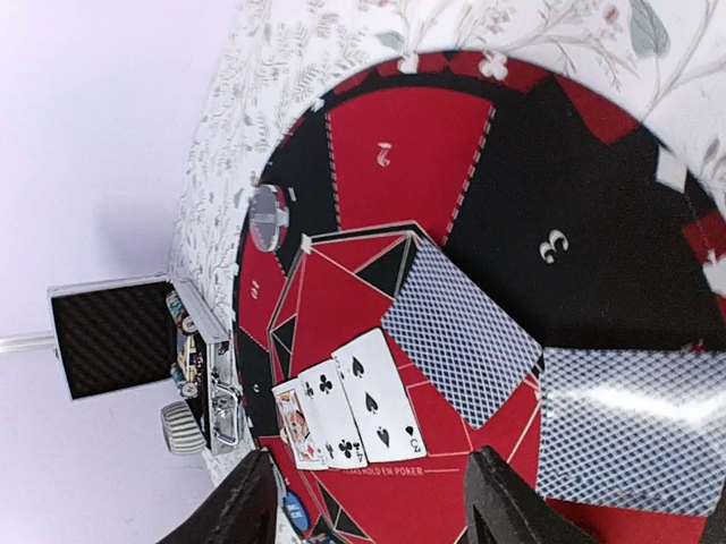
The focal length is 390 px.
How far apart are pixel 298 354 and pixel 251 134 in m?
0.227

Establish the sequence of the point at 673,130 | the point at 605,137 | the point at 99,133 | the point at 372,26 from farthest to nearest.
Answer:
the point at 99,133
the point at 372,26
the point at 605,137
the point at 673,130

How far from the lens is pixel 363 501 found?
26.5 centimetres

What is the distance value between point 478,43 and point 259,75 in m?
0.267

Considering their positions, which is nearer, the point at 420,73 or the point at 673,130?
the point at 673,130

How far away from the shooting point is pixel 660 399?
0.370 ft

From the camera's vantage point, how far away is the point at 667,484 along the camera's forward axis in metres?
0.105

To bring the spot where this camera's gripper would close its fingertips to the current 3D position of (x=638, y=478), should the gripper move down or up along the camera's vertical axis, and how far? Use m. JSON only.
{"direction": "down", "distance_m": 0.034}

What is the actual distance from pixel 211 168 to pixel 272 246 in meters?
0.227

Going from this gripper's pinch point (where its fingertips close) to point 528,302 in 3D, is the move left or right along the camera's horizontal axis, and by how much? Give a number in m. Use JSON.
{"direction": "right", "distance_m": 0.070}

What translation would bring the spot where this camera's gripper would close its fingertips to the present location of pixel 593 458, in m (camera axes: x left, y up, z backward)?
(-0.097, -0.029, -0.040)

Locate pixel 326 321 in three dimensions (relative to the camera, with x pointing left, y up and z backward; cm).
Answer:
(2.9, -3.8, -28.3)

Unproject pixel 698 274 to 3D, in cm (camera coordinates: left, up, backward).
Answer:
(-11.9, -0.2, -10.3)

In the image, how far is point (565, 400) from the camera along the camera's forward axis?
145 millimetres

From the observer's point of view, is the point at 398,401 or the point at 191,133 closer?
the point at 398,401

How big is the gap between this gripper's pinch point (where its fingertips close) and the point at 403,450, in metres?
0.146

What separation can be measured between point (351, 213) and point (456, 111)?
3.92 inches

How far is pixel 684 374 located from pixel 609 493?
0.204 feet

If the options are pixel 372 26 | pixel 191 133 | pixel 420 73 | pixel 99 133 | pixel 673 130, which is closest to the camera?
pixel 673 130

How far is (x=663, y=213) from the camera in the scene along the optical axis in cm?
11.2

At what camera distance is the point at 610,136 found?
12.4cm

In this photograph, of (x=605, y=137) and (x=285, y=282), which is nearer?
(x=605, y=137)

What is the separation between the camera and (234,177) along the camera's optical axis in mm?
414

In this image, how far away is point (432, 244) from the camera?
0.197m

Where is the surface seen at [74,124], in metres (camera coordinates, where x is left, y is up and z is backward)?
(0.408, 0.204, -0.410)

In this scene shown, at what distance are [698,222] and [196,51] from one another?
550mm

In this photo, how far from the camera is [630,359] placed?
122mm
